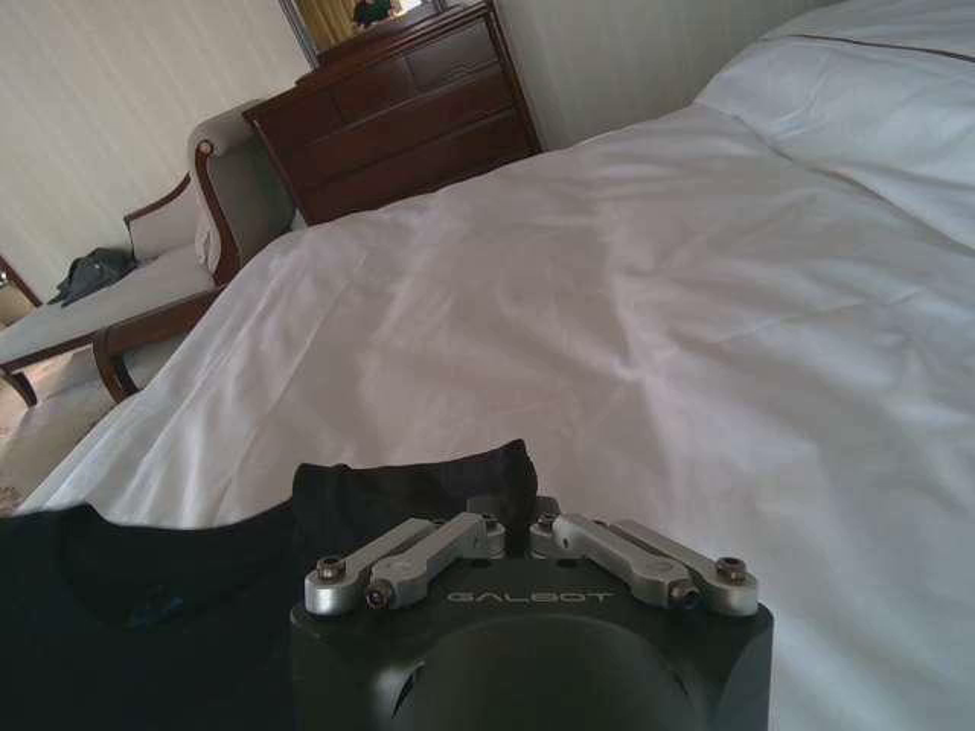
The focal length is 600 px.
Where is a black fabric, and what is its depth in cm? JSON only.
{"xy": [93, 273], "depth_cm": 318.4}
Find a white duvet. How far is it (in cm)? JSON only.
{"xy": [719, 335], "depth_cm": 46.4}
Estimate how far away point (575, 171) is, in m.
0.97
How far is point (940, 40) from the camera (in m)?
0.62
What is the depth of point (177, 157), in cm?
315.7
